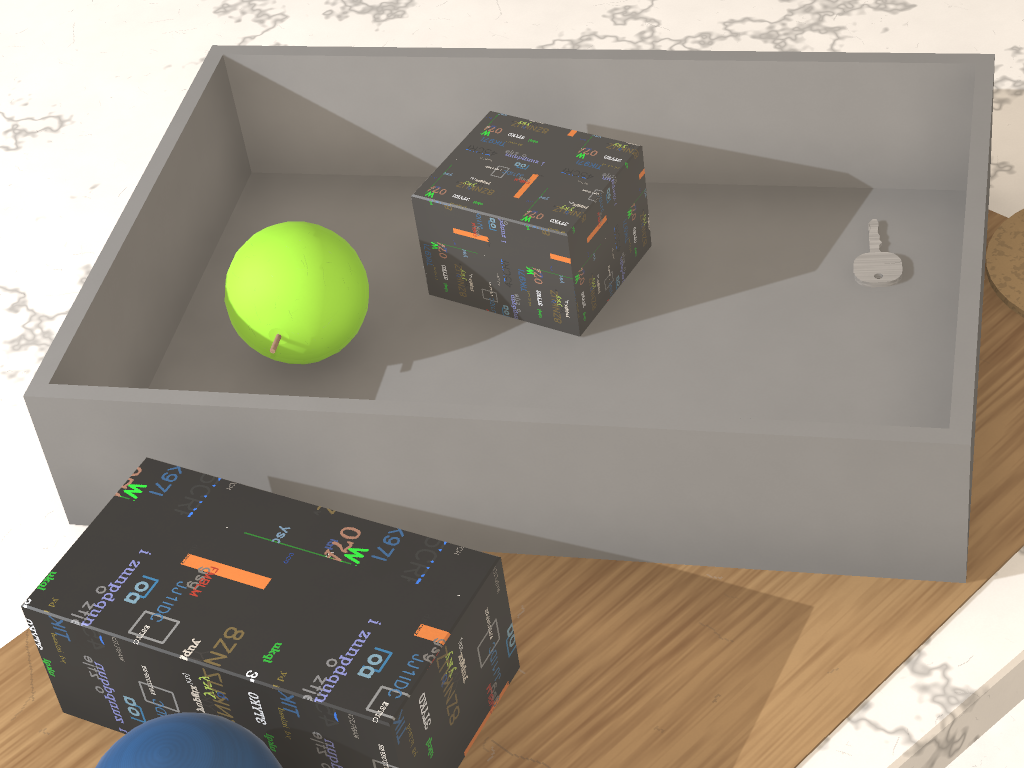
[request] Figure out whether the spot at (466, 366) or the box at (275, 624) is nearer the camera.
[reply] box at (275, 624)
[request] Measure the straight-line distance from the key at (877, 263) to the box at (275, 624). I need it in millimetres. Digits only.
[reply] 356
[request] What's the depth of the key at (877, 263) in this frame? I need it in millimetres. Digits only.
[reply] 982
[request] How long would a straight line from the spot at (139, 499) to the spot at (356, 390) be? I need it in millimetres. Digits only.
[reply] 154
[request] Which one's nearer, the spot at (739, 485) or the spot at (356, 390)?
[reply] spot at (739, 485)
